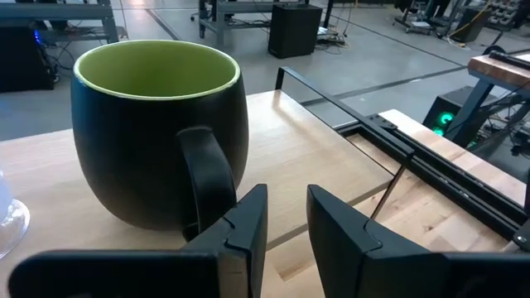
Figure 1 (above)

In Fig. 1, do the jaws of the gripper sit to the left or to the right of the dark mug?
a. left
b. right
b

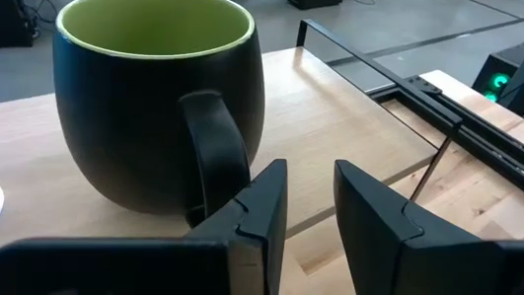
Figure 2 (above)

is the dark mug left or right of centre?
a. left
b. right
a

